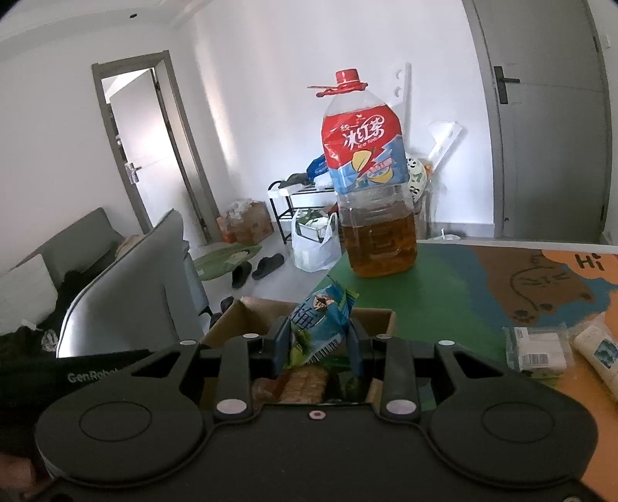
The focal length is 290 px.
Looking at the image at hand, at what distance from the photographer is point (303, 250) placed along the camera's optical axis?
186.1 cm

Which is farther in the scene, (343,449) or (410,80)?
(410,80)

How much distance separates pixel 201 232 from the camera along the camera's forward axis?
2770 mm

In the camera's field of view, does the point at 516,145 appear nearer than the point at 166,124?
Yes

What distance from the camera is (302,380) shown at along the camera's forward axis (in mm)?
242

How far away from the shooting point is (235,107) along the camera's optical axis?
2.15m

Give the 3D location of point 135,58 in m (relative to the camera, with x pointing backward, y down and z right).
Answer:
(-1.671, -1.695, -1.563)

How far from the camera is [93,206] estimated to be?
1620mm

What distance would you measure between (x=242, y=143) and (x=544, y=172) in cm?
230.9

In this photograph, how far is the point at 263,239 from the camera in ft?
8.43

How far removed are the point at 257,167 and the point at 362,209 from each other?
218.3 centimetres

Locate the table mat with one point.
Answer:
(589,262)

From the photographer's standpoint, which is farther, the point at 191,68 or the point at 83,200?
the point at 191,68

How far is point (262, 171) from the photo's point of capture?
235.9 centimetres

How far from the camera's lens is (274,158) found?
2.24 meters

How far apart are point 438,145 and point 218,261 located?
1.92m

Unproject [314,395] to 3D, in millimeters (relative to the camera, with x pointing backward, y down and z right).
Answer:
(-224, 118, -3)

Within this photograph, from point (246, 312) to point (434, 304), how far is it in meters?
0.23
